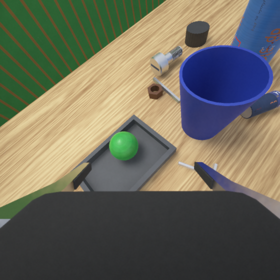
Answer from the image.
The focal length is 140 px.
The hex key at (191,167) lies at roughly 7.7 in from the camera.
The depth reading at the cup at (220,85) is 7.4 in.
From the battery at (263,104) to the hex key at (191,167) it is 5.4 in.
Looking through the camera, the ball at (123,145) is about 7.2 in away.
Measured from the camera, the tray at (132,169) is 8.3 in away.
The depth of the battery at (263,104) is 7.7 in.
